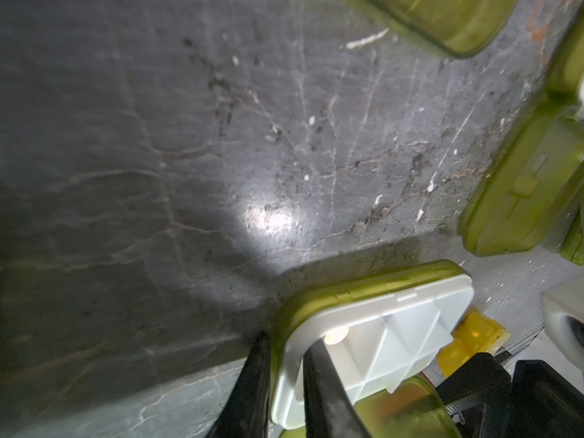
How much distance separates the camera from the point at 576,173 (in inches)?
6.14

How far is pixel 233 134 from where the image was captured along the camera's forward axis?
5.4 cm

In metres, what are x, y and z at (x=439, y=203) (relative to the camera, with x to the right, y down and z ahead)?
(0.065, -0.007, 0.109)

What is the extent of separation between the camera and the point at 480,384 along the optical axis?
14.1 centimetres

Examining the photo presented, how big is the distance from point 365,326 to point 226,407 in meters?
0.057

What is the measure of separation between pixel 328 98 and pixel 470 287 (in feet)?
0.359

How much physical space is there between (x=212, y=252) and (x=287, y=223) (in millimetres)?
23

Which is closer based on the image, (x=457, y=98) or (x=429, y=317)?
(x=457, y=98)

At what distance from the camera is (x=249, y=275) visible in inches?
3.00

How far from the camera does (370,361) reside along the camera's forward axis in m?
0.100

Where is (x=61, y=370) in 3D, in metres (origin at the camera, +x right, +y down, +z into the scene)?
(-0.058, 0.036, 0.062)

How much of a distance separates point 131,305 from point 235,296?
0.028 m

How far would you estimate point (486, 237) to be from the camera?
0.132 metres

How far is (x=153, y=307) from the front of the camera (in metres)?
0.065

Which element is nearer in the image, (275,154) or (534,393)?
(275,154)

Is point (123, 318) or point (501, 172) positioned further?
point (501, 172)

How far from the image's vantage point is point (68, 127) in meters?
0.041

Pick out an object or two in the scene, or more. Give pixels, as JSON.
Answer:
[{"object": "pale pill", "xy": [334, 335]}]
